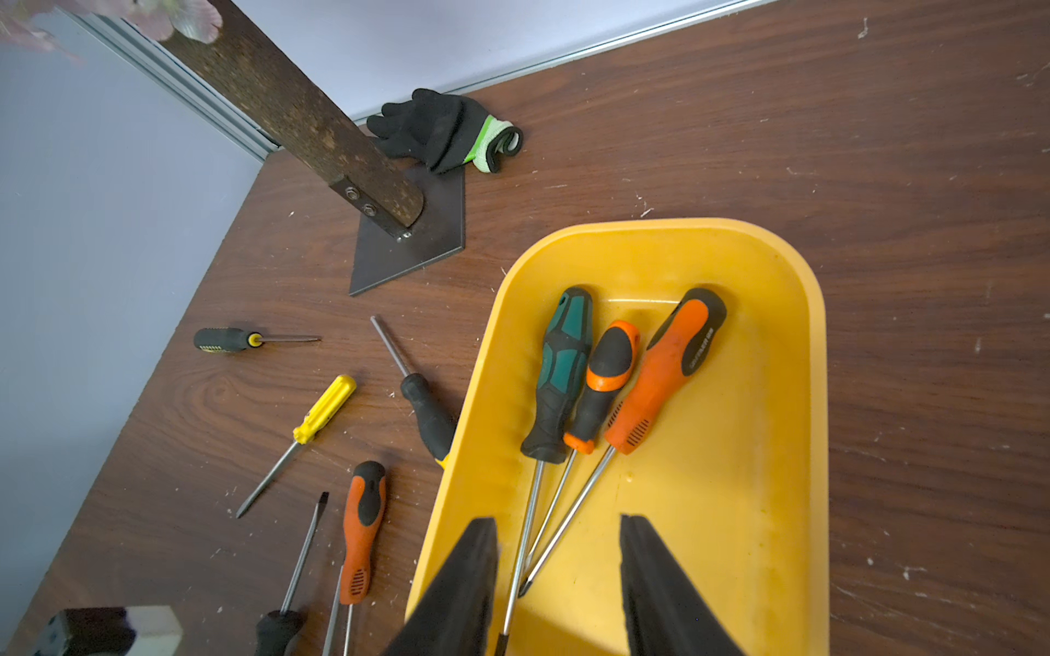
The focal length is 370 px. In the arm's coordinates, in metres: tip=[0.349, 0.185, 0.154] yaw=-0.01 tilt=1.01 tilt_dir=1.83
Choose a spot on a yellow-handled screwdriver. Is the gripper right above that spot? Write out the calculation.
Yellow-handled screwdriver: pixel (325, 409)
Spot straight below the gripper: (642, 542)
Error right in the image ≈ -0.270 m
Error up in the image ≈ 0.097 m
Image right, in the arm's axes = (cos(yaw), sin(yaw)) = (cos(-0.01), sin(-0.01)) = (1.000, -0.010)
Image up, in the arm's axes = (-sin(yaw), cos(yaw)) = (0.010, 1.000)
Move = error right × image right + error up × image up = -0.270 × (1.000, -0.010) + 0.097 × (0.010, 1.000) = (-0.269, 0.100) m
Target = tip + move = (0.349, 0.185) + (-0.269, 0.100) = (0.080, 0.285) m
Distance to move = √((-0.269)² + 0.100²) = 0.287 m
Lined up (within 0.02 m)? 0.287 ≥ 0.02, so no
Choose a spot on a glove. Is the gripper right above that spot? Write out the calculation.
Glove: pixel (449, 130)
Spot straight below the gripper: (642, 542)
Error right in the image ≈ -0.156 m
Error up in the image ≈ 0.368 m
Image right, in the arm's axes = (cos(yaw), sin(yaw)) = (cos(-0.01), sin(-0.01)) = (1.000, -0.010)
Image up, in the arm's axes = (-sin(yaw), cos(yaw)) = (0.010, 1.000)
Move = error right × image right + error up × image up = -0.156 × (1.000, -0.010) + 0.368 × (0.010, 1.000) = (-0.152, 0.370) m
Target = tip + move = (0.349, 0.185) + (-0.152, 0.370) = (0.197, 0.555) m
Distance to move = √((-0.152)² + 0.370²) = 0.400 m
Lined up (within 0.02 m)? 0.400 ≥ 0.02, so no
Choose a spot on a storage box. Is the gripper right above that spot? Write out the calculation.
Storage box: pixel (766, 454)
Spot straight below the gripper: (642, 542)
Error right in the image ≈ 0.070 m
Error up in the image ≈ 0.038 m
Image right, in the arm's axes = (cos(yaw), sin(yaw)) = (cos(-0.01), sin(-0.01)) = (1.000, -0.010)
Image up, in the arm's axes = (-sin(yaw), cos(yaw)) = (0.010, 1.000)
Move = error right × image right + error up × image up = 0.070 × (1.000, -0.010) + 0.038 × (0.010, 1.000) = (0.070, 0.037) m
Target = tip + move = (0.349, 0.185) + (0.070, 0.037) = (0.419, 0.222) m
Distance to move = √(0.070² + 0.037²) = 0.079 m
Lined up (within 0.02 m)? 0.079 ≥ 0.02, so no
